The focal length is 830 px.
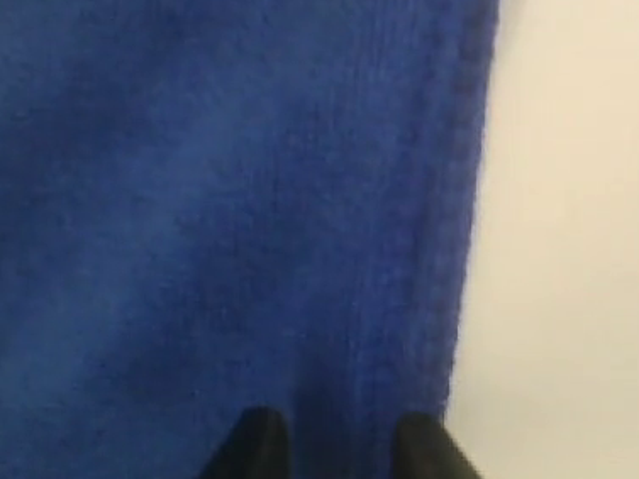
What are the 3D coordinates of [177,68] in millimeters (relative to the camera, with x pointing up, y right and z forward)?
(26, -22, 128)

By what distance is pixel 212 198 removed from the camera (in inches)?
5.10

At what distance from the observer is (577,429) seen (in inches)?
5.26

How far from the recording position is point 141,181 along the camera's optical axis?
0.132 metres

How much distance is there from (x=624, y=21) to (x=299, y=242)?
58 mm

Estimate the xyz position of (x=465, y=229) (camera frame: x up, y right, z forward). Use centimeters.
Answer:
(0.2, 2.2, 12.6)

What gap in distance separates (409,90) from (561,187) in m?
0.029

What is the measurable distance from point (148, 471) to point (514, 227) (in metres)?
0.071

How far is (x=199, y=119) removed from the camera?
12.9 centimetres

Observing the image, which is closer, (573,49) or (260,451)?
(260,451)

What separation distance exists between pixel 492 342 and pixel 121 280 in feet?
0.198

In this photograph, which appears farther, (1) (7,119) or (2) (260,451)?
(1) (7,119)

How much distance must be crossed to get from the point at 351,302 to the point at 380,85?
3.3 centimetres

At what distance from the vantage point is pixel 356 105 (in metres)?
0.123

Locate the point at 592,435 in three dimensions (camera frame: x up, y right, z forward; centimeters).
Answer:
(-3.2, 4.4, 13.3)

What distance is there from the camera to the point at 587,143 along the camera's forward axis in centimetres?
12.7

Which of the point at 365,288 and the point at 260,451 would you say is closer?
the point at 260,451

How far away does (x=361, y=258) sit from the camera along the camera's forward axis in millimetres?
125

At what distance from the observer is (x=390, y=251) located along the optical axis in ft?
0.410

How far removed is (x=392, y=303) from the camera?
0.413ft

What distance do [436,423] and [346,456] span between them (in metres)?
0.023
